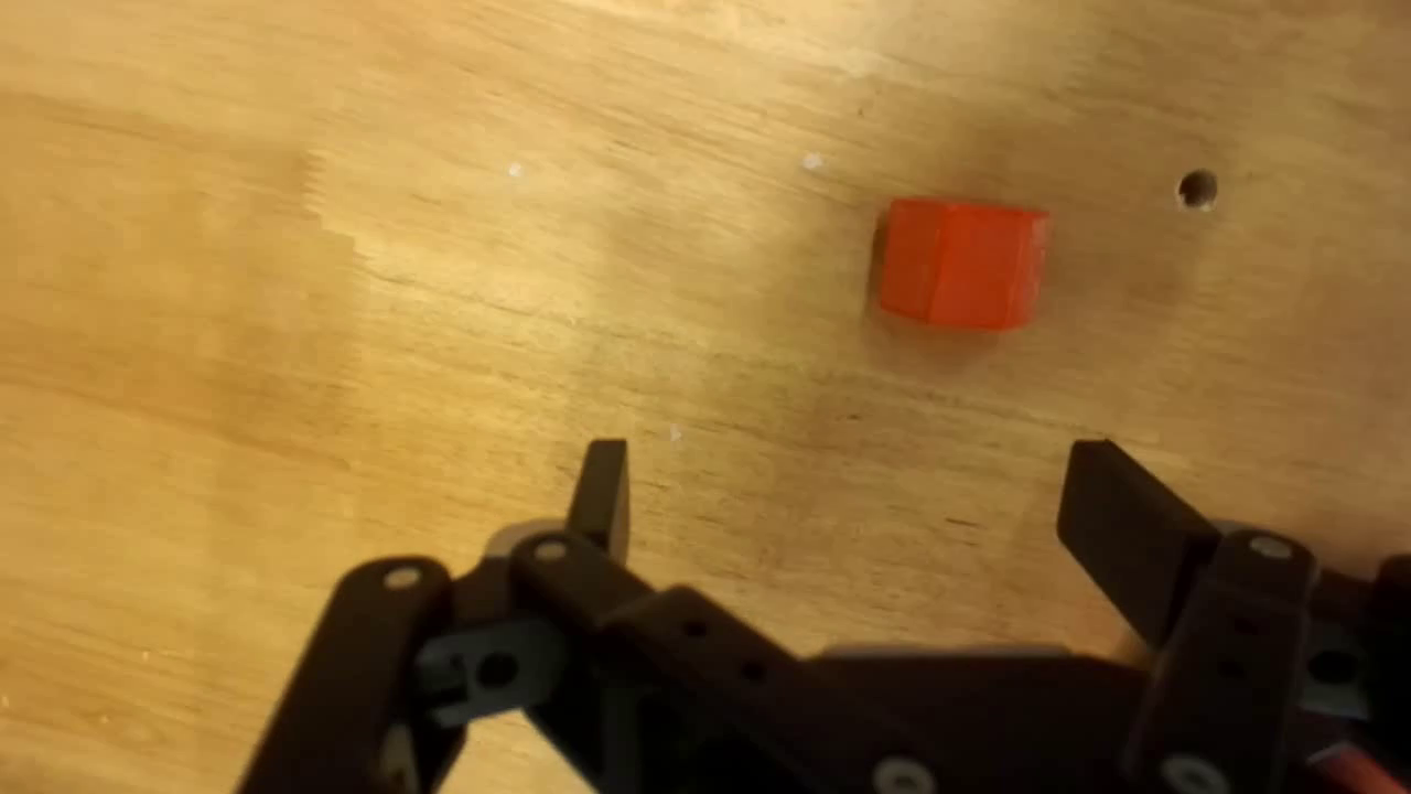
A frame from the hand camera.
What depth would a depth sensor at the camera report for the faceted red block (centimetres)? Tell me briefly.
The faceted red block sits about 19.2 centimeters away.

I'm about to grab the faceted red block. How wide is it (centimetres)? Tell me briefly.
Something like 4.0 centimeters.

